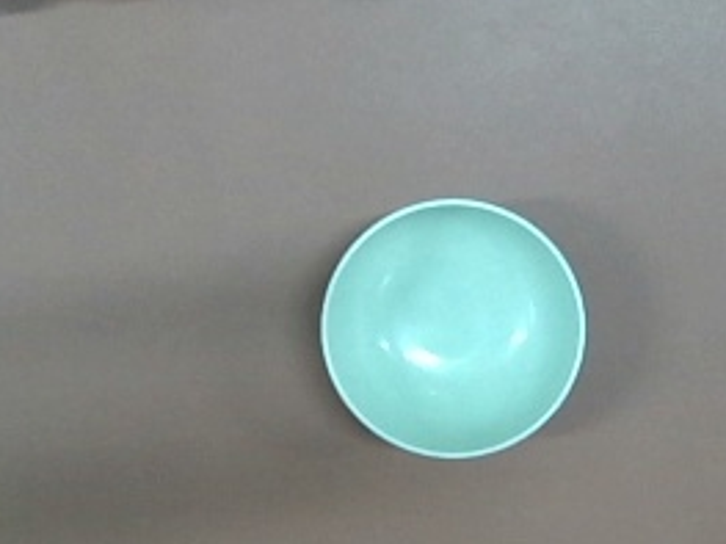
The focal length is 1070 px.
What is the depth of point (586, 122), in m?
0.580
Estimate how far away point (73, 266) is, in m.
0.594
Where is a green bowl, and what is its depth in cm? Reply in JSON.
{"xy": [451, 321], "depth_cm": 58.8}
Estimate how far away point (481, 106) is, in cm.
57.8
